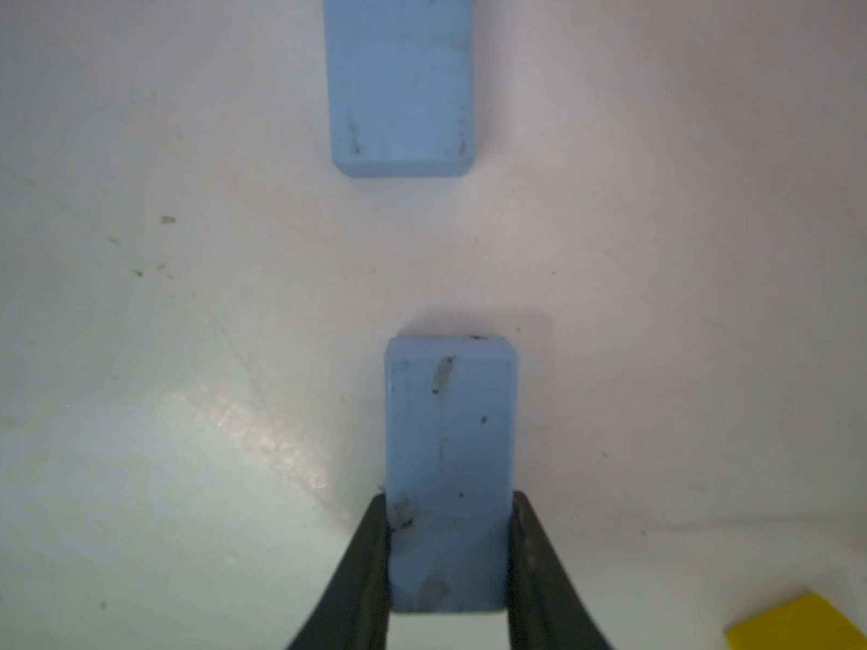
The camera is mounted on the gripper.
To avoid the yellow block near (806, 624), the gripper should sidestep left.
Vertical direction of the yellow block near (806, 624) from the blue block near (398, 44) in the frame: down
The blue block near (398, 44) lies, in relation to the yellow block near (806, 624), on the left side of it in the image.
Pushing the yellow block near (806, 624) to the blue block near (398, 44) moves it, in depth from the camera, closer
